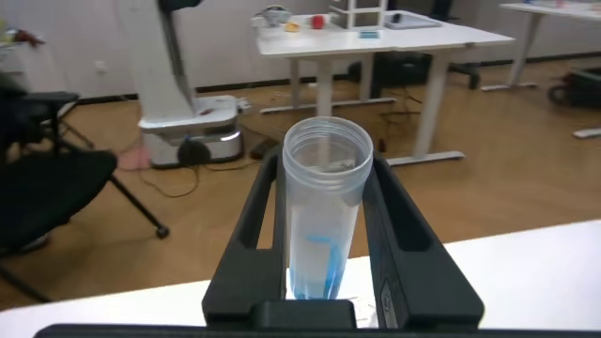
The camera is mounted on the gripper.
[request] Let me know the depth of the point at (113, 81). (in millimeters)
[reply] Estimated at 2861 millimeters.
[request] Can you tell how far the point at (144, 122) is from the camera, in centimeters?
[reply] 176.2 centimeters from the camera.
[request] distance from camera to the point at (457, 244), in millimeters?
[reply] It's about 401 millimeters away.
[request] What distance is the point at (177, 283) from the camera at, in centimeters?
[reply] Its depth is about 119.9 centimeters.
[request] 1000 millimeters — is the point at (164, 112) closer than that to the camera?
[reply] no
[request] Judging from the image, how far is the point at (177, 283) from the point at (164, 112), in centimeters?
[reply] Around 101.4 centimeters.
